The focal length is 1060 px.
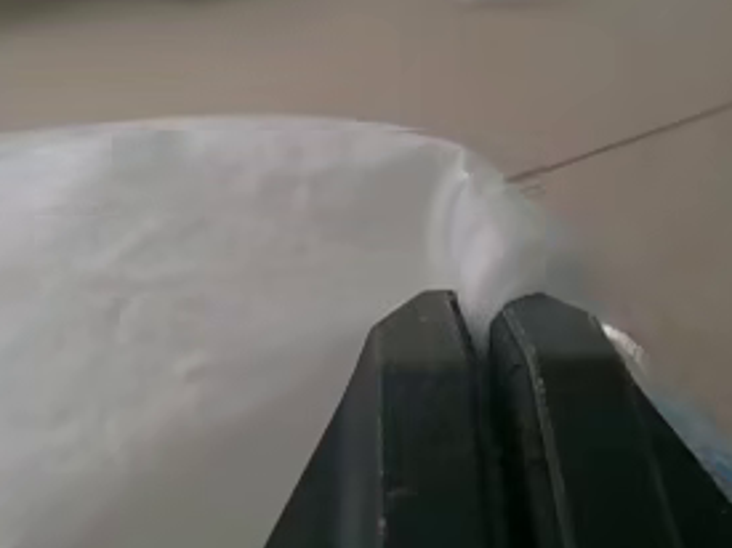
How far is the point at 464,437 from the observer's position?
0.071 m

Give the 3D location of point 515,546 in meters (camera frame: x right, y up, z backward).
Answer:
(0.010, -0.018, -0.068)

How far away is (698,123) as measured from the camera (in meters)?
0.347

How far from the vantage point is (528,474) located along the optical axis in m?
0.068

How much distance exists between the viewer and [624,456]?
6.7 centimetres

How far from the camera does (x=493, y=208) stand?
0.110m

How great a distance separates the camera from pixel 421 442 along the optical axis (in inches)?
2.80

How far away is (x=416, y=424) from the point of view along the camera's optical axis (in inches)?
2.86

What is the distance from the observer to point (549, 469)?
6.7 centimetres

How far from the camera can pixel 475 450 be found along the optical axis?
0.230ft
